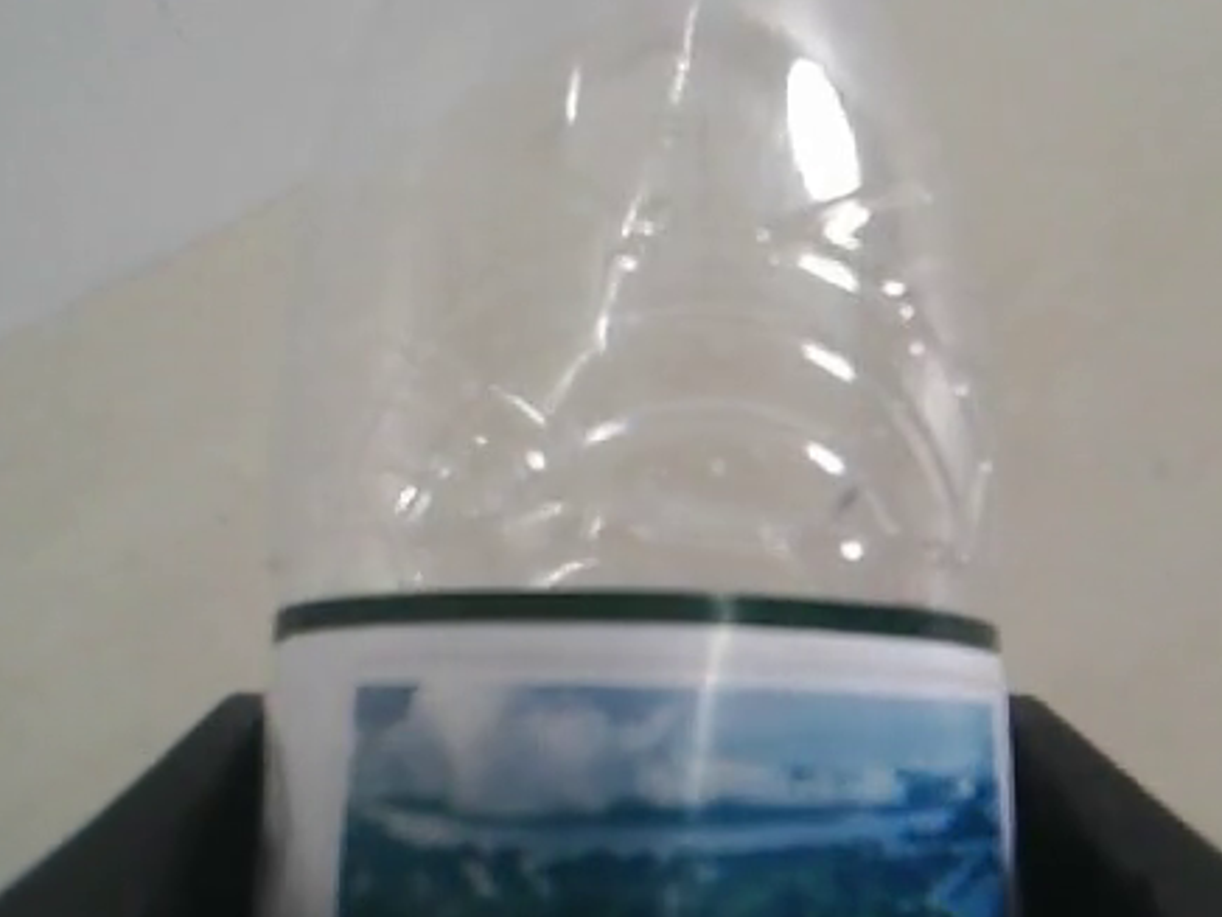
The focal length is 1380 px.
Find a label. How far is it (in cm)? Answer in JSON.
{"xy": [640, 876], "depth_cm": 7.9}
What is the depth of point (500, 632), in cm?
8.4
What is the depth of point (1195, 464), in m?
0.329
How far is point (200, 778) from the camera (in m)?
0.100
